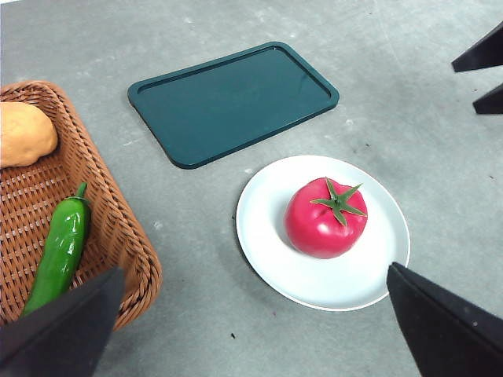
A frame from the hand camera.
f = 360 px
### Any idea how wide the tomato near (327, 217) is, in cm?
7.4 cm wide.

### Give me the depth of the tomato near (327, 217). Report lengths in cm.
Maybe 33.2 cm.

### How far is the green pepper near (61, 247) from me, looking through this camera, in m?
It's 0.309 m away.

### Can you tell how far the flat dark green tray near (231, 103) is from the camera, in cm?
The flat dark green tray near (231, 103) sits about 49.2 cm away.

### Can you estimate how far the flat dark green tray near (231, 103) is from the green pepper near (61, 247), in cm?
My estimate is 28.2 cm.

